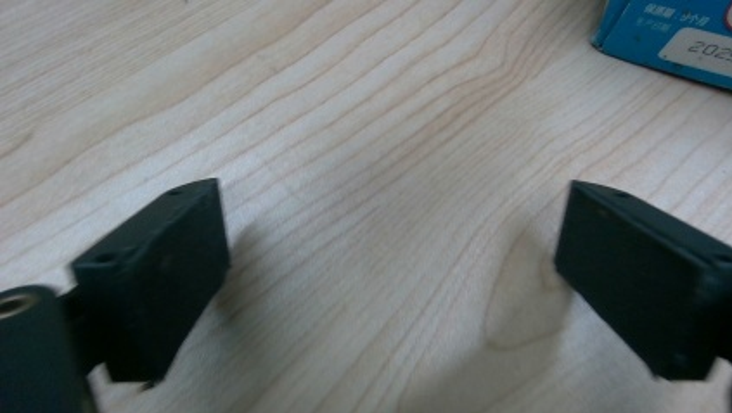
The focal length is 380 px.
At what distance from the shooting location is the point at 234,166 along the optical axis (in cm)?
10.8

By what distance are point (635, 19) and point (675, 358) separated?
0.333 feet

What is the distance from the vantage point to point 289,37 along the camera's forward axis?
4.98 inches

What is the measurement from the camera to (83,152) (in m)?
0.109

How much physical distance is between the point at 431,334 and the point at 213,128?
0.086 metres

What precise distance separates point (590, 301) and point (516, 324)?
0.064 feet

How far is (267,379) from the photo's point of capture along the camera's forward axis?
0.287 ft

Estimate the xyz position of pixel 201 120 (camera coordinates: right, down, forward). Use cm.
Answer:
(-5.0, -2.6, 11.4)

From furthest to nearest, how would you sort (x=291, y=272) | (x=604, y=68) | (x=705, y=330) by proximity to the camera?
(x=604, y=68), (x=291, y=272), (x=705, y=330)

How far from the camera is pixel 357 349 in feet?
0.296

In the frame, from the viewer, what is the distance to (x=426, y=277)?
9.7 centimetres

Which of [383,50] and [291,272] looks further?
[383,50]

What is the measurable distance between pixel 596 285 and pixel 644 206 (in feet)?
0.061

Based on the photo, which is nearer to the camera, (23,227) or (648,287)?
(648,287)

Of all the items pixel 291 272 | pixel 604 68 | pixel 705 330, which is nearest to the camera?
pixel 705 330

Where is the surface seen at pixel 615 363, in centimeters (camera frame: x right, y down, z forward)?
(6.0, 3.8, 8.9)

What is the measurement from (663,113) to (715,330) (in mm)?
87

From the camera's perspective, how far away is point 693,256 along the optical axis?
57 millimetres

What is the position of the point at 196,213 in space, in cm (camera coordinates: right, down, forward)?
(-3.5, 0.1, 7.6)

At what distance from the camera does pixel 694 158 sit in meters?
0.112

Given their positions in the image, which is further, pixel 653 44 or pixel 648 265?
pixel 653 44

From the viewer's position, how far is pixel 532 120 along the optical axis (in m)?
0.116

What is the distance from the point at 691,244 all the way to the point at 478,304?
0.151 feet
